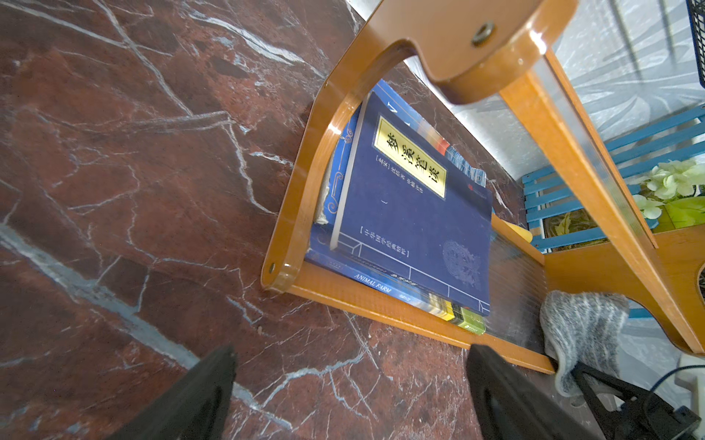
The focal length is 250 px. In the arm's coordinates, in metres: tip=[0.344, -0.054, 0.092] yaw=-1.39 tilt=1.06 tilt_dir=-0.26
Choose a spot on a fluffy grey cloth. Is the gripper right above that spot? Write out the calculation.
Fluffy grey cloth: at (581, 319)
Spot straight below the gripper: (271, 353)
Error right in the image ≈ 0.425 m
Error up in the image ≈ 0.031 m
Image right, in the arm's axes = (cos(yaw), sin(yaw)) = (cos(-1.39), sin(-1.39)) = (0.180, -0.984)
Image up, in the arm's axes = (-sin(yaw), cos(yaw)) = (0.984, 0.180)
Move = error right * image right + error up * image up = 0.425 * (0.180, -0.984) + 0.031 * (0.984, 0.180) = (0.107, -0.413) m
New position = tip + move = (0.344, -0.054) + (0.107, -0.413) = (0.451, -0.467) m
Distance to move = sqrt(0.107^2 + (-0.413)^2) = 0.427 m
Lined up (within 0.02 m)? 0.427 >= 0.02, so no
